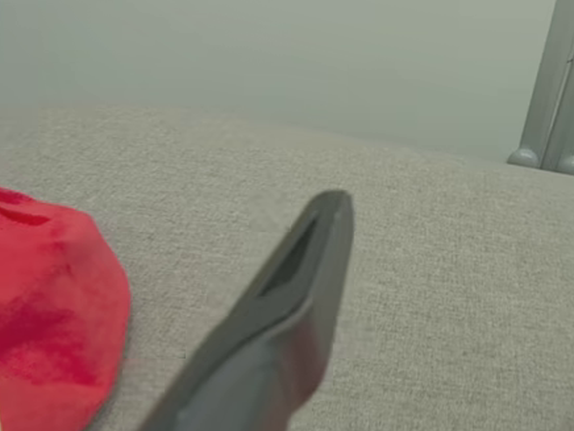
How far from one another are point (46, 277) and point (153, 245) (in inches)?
3.70

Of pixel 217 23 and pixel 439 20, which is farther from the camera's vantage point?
pixel 217 23

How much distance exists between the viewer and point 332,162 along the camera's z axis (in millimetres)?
423

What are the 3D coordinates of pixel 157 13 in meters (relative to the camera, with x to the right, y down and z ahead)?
(-0.140, -0.226, 0.767)

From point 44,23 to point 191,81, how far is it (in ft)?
0.553

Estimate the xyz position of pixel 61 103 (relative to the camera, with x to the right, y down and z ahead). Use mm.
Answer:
(-152, -79, 497)

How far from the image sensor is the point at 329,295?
9.2 cm

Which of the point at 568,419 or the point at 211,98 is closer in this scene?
the point at 568,419

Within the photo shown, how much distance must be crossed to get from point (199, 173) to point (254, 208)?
52 millimetres

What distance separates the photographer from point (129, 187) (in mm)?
385

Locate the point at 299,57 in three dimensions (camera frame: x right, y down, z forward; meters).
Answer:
(0.015, -0.183, 0.759)

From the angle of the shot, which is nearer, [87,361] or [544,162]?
[87,361]

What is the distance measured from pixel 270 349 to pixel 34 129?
408 mm

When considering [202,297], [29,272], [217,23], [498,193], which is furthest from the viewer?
[217,23]

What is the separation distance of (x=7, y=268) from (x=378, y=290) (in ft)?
0.492

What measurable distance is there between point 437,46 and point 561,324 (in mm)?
496

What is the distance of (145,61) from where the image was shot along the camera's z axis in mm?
802

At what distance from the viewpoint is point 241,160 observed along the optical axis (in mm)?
419

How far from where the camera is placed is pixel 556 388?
0.845 feet

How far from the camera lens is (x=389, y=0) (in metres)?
0.702

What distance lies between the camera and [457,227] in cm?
35.9

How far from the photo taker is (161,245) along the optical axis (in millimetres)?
338

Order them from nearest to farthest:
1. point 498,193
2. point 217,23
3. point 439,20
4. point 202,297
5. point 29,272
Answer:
point 29,272
point 202,297
point 498,193
point 439,20
point 217,23
